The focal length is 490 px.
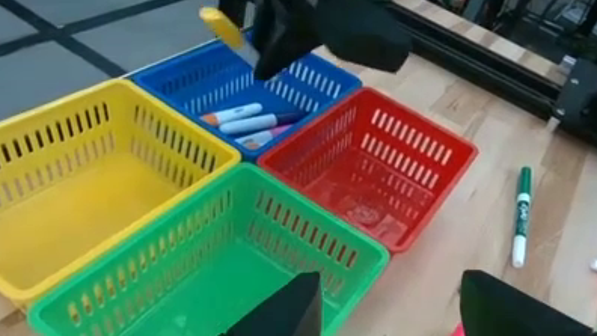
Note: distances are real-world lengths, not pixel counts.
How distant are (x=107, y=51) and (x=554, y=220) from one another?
6.388 ft

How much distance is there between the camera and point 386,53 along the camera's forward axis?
30.5 centimetres

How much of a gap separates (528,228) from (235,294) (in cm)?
26.6

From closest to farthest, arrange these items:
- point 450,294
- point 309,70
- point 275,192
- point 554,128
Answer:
point 275,192 < point 450,294 < point 309,70 < point 554,128

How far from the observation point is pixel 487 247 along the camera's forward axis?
38.4 cm

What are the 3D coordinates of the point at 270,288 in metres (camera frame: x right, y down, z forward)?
(-0.018, 0.078, 0.315)

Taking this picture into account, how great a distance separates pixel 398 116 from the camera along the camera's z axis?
413mm

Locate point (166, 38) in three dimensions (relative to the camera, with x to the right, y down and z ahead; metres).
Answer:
(-0.555, -0.548, 2.211)

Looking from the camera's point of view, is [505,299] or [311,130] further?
[311,130]

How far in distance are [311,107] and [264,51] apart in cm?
9.9

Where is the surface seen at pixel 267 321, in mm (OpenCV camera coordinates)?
(-5, 25, 78)

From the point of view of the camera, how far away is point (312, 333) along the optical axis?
0.09 m

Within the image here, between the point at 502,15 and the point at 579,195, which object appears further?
the point at 502,15

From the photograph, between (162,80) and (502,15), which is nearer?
(162,80)

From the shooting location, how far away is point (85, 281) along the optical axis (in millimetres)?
238

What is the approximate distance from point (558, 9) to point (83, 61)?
2467 mm

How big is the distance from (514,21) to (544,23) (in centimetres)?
21.1

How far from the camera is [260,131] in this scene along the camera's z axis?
434 millimetres

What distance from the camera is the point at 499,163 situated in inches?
18.86

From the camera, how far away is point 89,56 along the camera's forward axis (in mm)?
1990

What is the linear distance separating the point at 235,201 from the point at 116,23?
213.2 centimetres

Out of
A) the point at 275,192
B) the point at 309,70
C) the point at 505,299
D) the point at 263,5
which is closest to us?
the point at 505,299

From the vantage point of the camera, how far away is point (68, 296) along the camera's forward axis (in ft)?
0.76
